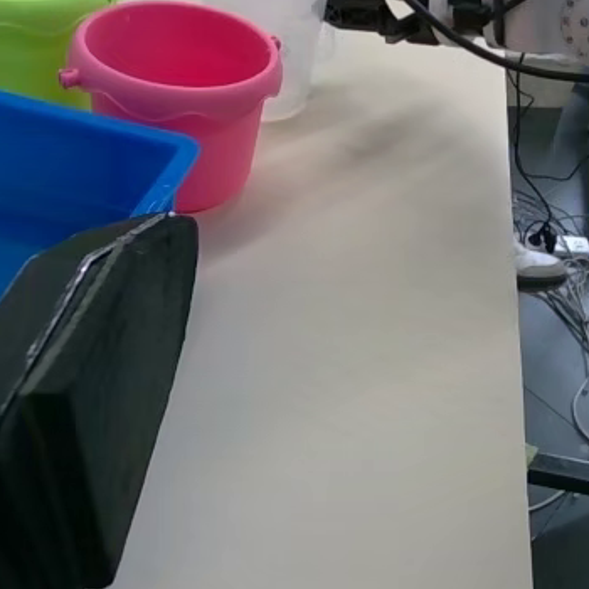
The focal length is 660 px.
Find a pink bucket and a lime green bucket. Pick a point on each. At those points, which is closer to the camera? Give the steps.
Pink bucket: at (180, 66), depth ≈ 37.9 cm
Lime green bucket: at (15, 27), depth ≈ 33.7 cm
Compare the depths: 33.7 < 37.9
Closer to the camera: lime green bucket
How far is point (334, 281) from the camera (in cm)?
34.6
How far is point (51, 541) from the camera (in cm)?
6.2
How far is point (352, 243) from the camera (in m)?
0.376
